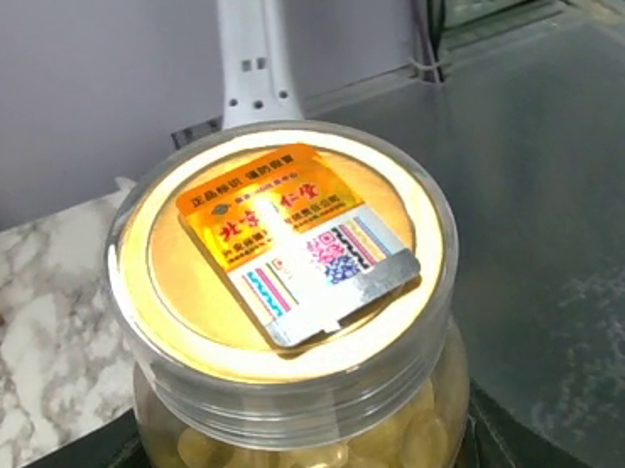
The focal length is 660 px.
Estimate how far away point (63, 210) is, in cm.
67.9
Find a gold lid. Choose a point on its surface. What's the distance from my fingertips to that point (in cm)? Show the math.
Where the fingertips would meet: pixel (320, 387), depth: about 14.9 cm
Gold lid: pixel (190, 316), depth: about 6.6 cm
Ahead = object depth - fingertip depth = 6.6 - 14.9 = -8.3 cm
Right of the fingertips: about -0.9 cm
Down from the fingertips: about -1.7 cm
Total distance = sqrt(ahead^2 + right^2 + down^2) = sqrt((-8.3)^2 + (-0.9)^2 + (-1.7)^2) = 8.5 cm
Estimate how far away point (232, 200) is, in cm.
7.3
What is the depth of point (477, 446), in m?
0.10
